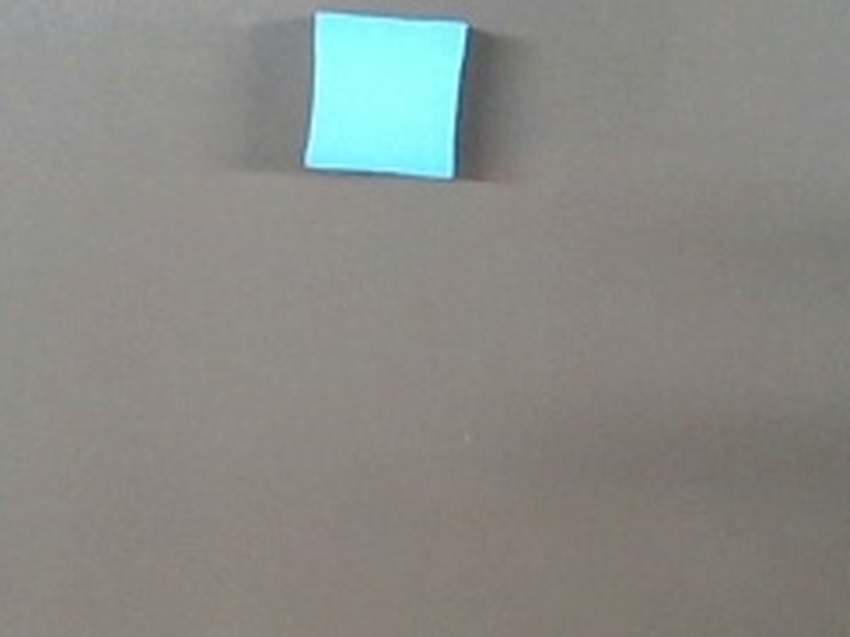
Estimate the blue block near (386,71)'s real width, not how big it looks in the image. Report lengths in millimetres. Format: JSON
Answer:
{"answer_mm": 56}
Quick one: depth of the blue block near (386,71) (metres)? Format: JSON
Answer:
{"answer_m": 0.532}
